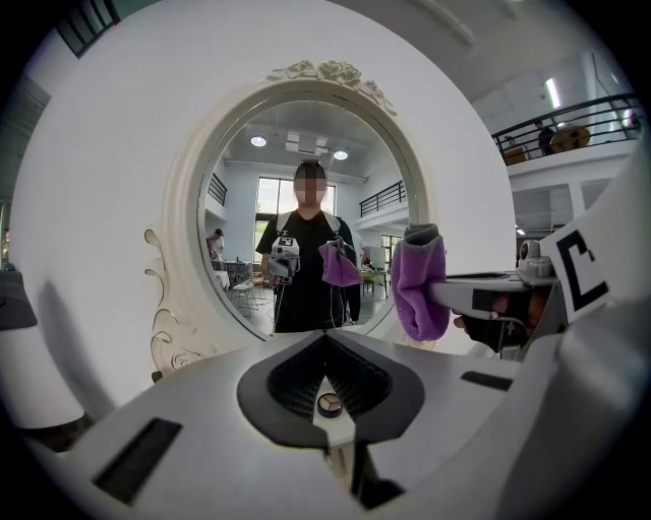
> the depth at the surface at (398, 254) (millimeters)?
149 millimeters, roughly.
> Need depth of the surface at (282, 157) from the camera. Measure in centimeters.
Maybe 458.3 centimeters.
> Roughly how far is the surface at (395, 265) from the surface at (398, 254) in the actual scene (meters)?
I get 0.013 meters.
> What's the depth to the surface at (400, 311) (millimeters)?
It's 149 millimeters away.
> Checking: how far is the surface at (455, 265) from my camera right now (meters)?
0.327 meters from the camera.
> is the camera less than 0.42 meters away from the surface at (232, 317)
yes
